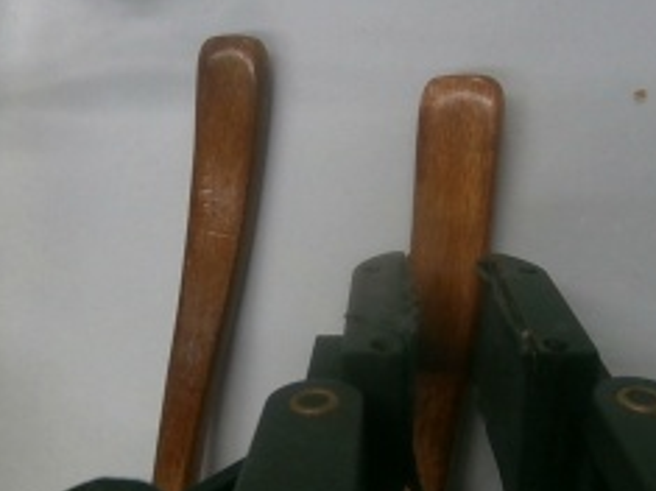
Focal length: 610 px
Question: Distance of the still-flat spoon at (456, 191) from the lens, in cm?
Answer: 11 centimetres

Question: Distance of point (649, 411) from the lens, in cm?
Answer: 6 centimetres

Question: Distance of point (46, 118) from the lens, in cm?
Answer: 16 centimetres

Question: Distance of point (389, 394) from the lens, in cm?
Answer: 7 centimetres

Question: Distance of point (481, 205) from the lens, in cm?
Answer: 11 centimetres

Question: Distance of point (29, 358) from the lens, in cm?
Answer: 16 centimetres

